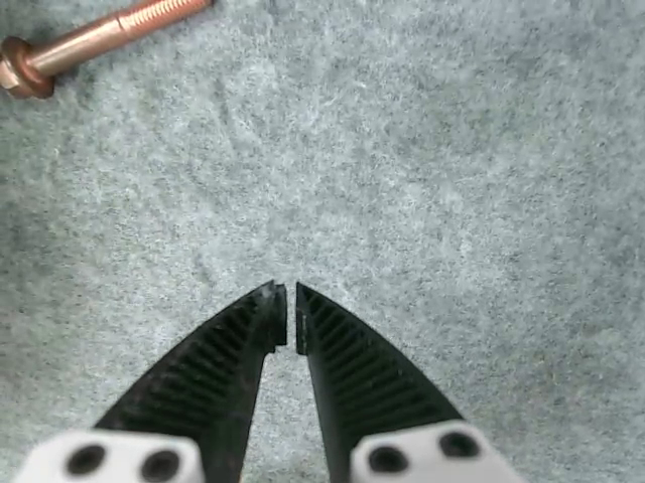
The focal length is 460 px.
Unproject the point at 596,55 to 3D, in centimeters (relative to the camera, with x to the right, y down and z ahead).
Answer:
(9.3, -6.0, 15.2)

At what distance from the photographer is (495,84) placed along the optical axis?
157mm

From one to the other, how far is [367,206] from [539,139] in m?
0.066

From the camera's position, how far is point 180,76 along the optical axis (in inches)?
6.27

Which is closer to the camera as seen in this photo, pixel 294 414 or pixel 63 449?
pixel 63 449

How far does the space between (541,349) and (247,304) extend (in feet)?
0.491

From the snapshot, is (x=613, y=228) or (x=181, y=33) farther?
(x=613, y=228)

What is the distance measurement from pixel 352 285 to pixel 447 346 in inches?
2.15

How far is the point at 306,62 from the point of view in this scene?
156 millimetres

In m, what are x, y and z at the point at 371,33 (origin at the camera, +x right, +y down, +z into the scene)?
(0.018, -0.067, 0.152)

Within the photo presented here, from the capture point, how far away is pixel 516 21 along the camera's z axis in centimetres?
14.8

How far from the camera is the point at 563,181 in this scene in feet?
0.563

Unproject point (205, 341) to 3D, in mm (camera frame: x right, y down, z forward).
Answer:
(-26, 25, 108)

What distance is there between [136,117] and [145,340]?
0.340ft

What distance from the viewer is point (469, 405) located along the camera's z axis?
223mm

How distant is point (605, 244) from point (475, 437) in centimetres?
13.9

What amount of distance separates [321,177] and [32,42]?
0.360 feet

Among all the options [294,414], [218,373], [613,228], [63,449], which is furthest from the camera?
[294,414]

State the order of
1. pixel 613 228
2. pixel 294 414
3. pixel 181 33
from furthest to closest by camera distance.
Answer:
pixel 294 414, pixel 613 228, pixel 181 33

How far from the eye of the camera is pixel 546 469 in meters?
0.240

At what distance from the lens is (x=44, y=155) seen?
0.571ft

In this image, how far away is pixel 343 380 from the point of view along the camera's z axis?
0.323ft

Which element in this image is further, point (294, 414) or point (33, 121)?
point (294, 414)
